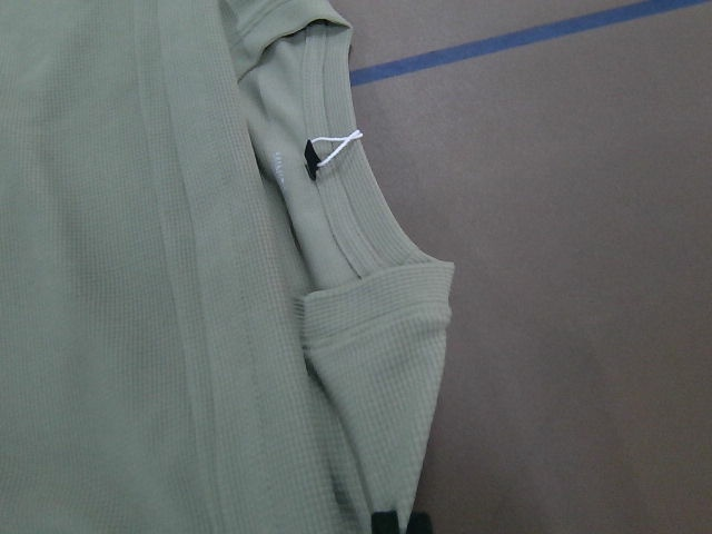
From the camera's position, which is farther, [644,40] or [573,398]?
[644,40]

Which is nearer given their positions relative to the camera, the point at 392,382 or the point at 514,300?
the point at 392,382

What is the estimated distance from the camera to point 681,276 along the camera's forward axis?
0.774 feet

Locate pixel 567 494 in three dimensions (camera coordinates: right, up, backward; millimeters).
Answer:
(85, -93, -208)

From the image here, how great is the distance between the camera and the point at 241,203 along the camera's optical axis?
8.85 inches

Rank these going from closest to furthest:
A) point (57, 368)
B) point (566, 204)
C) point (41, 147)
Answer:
point (57, 368)
point (566, 204)
point (41, 147)

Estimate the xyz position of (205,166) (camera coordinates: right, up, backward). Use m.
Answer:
(-0.072, 0.047, -0.245)

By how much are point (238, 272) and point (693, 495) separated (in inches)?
8.03

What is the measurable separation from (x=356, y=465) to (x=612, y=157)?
0.646 feet

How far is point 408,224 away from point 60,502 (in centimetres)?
19.1

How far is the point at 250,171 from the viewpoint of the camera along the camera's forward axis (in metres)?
0.234

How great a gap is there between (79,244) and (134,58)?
115mm

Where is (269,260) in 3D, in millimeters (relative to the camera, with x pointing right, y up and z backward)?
(-35, 2, -207)

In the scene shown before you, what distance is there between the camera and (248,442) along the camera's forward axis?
0.588ft

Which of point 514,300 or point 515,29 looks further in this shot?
point 515,29

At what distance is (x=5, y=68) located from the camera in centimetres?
29.5

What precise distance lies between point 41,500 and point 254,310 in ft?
0.392

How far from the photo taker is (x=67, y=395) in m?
0.224

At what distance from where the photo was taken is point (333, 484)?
171 millimetres

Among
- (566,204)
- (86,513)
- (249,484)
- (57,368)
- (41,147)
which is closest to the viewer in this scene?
(249,484)

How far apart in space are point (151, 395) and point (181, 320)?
3.4cm

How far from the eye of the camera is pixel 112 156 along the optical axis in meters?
0.270

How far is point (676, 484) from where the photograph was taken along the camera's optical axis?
0.678 feet
